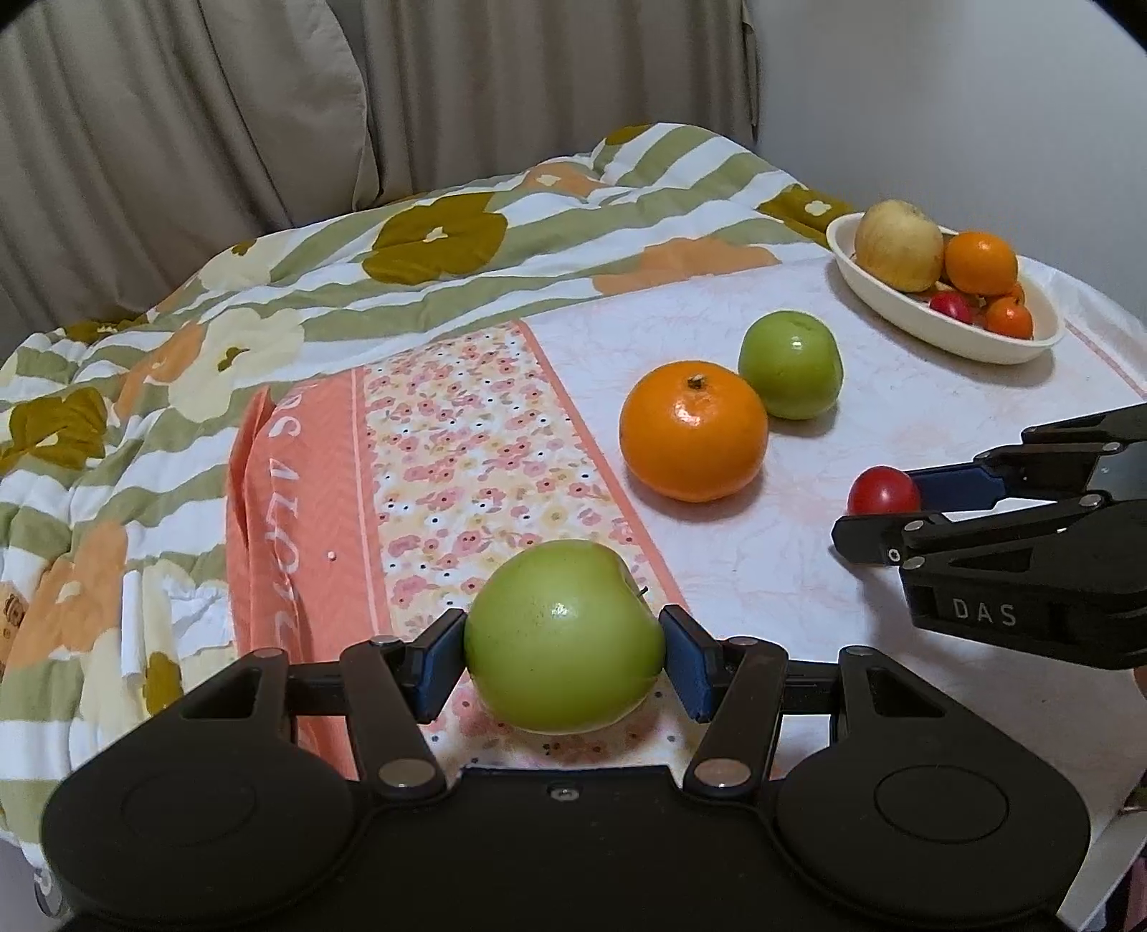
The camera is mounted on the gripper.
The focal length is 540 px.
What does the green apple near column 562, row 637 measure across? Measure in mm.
Edge to edge, the green apple near column 562, row 637 spans 48 millimeters.
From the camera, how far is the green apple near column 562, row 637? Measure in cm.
In this image, the depth of the green apple near column 562, row 637 is roughly 12.0 centimeters.
